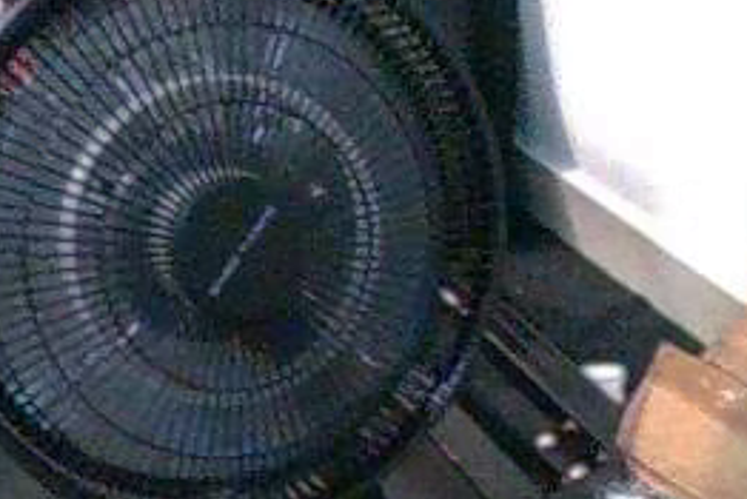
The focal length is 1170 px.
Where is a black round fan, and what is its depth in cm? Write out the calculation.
Location: (215, 203)
Edges: (7, 17), (410, 441)
Apparent size = √((410 − 7)² + (441 − 17)²) = 585 px
Real size ≈ 33.2 cm
Distance = focal length × real size ÷ apparent size = 1170 × 33.2 ÷ 585 = 66.4 cm
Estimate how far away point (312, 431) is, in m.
0.707
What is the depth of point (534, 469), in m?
0.926
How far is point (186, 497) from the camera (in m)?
0.675
